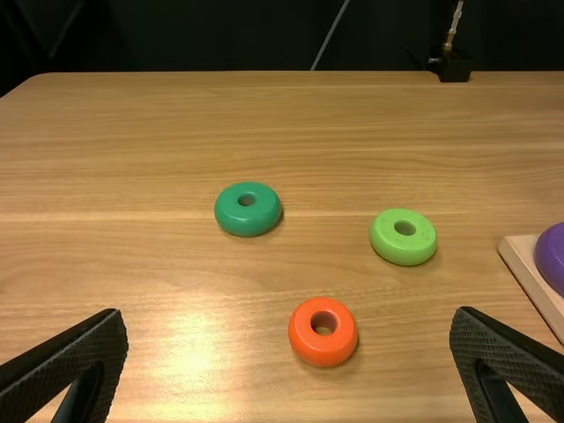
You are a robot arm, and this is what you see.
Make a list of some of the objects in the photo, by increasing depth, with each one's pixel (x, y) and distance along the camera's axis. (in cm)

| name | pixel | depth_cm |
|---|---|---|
| orange ring | [332, 350] | 19.9 |
| wooden board | [516, 252] | 25.7 |
| teal green ring | [406, 237] | 26.6 |
| teal green ring | [246, 209] | 29.0 |
| black metal device | [447, 61] | 52.8 |

